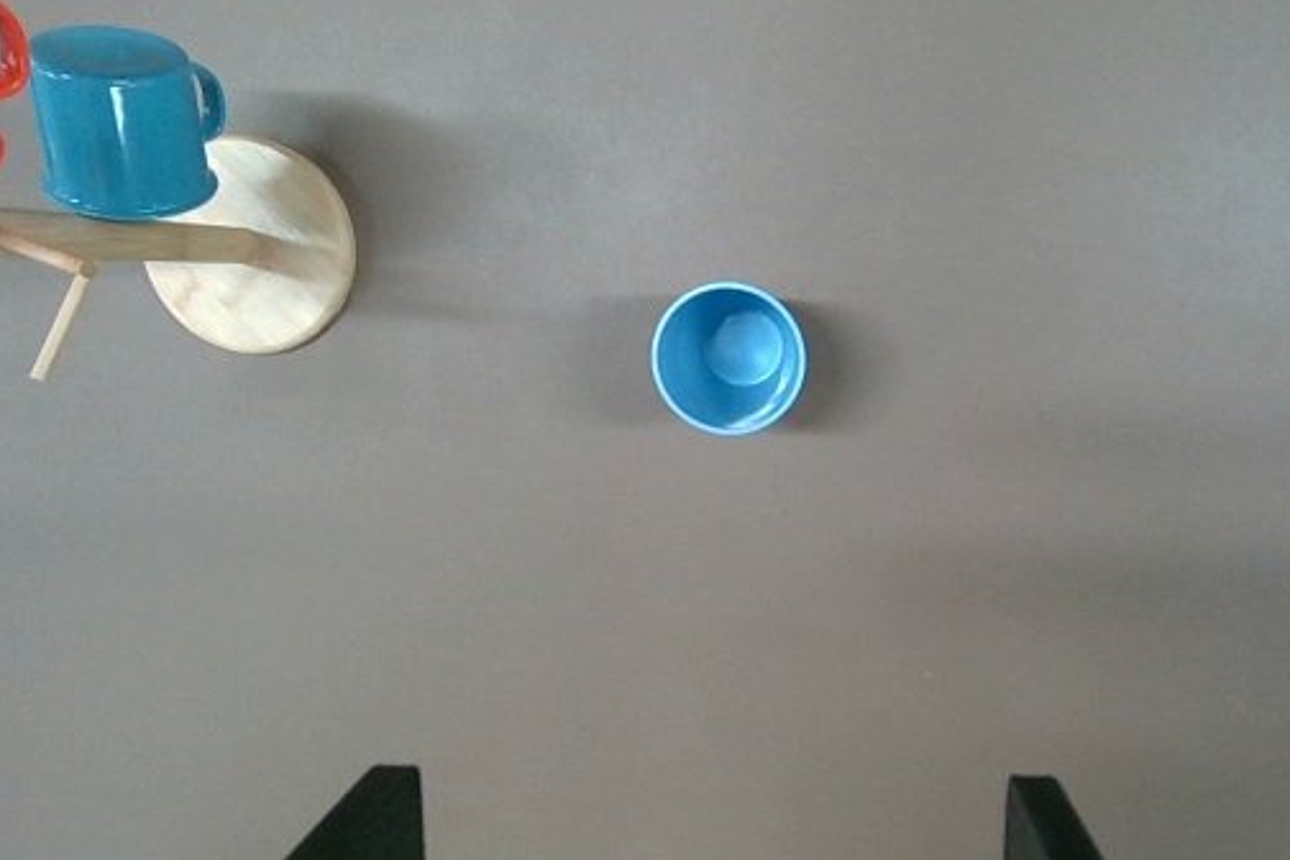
> Before the grasp: does the cup near [131, 111] fit within a 5cm grip aperture?
Nope.
> How far away from the viewer does the cup near [131, 111] sit?
45.3cm.
